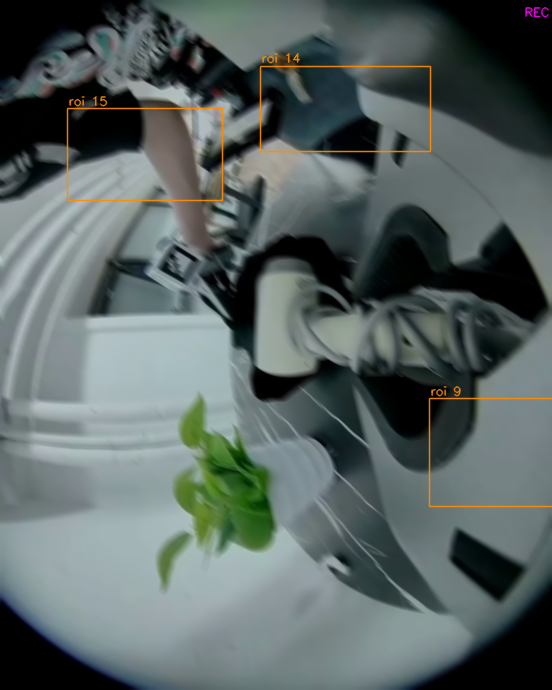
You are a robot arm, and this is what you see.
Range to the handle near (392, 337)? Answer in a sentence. The depth of the handle near (392, 337) is 2.3 inches.
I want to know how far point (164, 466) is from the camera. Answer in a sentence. Point (164, 466) sits 19.7 inches from the camera.
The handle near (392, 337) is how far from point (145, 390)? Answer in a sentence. The handle near (392, 337) lies at a distance from point (145, 390) of about 40.7 inches.
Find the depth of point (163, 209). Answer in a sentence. Seen from the camera, point (163, 209) lies at a depth of 72.8 inches.
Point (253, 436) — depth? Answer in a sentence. Along the camera's viewing axis, point (253, 436) is 16.6 inches out.
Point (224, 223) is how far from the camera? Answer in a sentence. In this image, the depth of point (224, 223) is roughly 70.7 inches.
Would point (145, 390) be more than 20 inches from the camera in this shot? Yes.
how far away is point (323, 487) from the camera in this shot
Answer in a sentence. Seen from the camera, point (323, 487) lies at a depth of 6.0 inches.
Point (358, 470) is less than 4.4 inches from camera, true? No.
